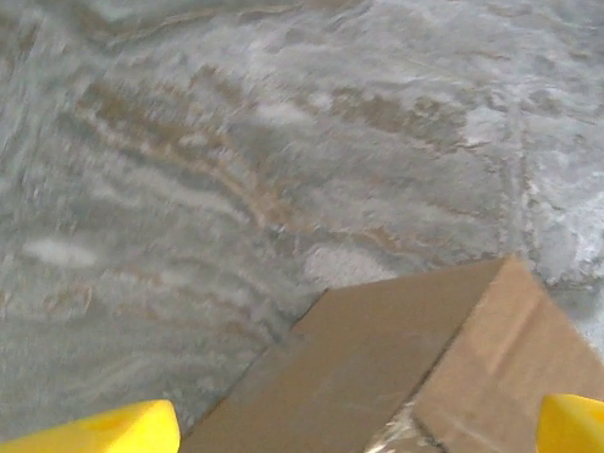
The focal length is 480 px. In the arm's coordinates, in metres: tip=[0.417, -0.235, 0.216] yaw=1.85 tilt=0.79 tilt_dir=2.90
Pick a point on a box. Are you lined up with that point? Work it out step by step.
Box: pixel (388, 423)
Where the gripper would land if it went straight down: (195, 377)
Offset right in the image ≈ 0.027 m
Offset up in the image ≈ -0.006 m
Image right, in the arm's axes = (cos(yaw), sin(yaw)) = (cos(1.85), sin(1.85)) = (-0.276, 0.961)
Image up, in the arm's axes = (-sin(yaw), cos(yaw)) = (-0.961, -0.276)
Move = offset right * image right + offset up * image up = 0.027 * (-0.276, 0.961) + (-0.006) * (-0.961, -0.276) = (-0.002, 0.028) m
Goal = tip + move = (0.417, -0.235) + (-0.002, 0.028) = (0.415, -0.207) m
Length of the move = sqrt((-0.002)^2 + 0.028^2) = 0.028 m
Lined up (within 0.02 m)? 0.028 >= 0.02, so no
